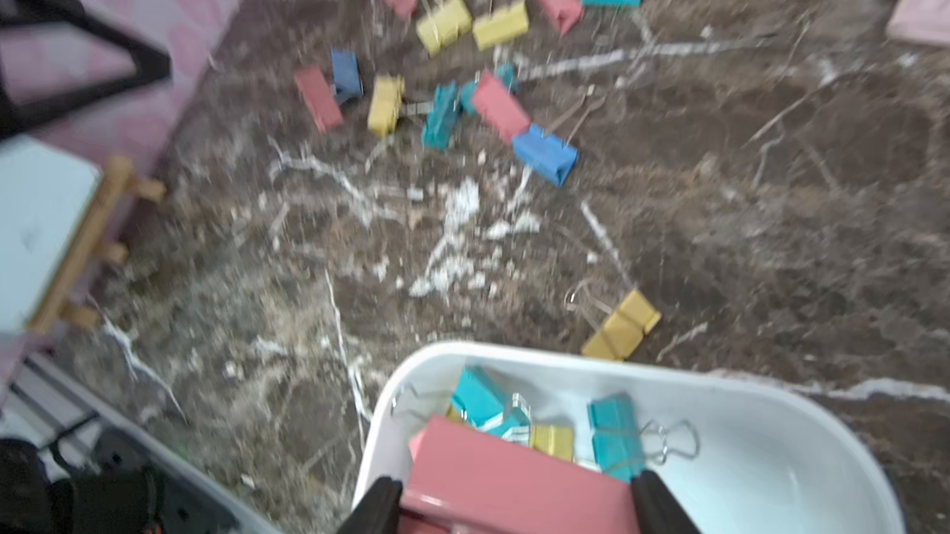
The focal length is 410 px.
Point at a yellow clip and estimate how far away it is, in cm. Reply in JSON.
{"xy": [506, 21], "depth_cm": 37.5}
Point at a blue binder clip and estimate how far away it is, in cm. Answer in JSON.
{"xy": [538, 147], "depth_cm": 31.6}
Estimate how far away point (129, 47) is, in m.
0.181
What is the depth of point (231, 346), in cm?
38.7
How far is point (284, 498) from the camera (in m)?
0.319
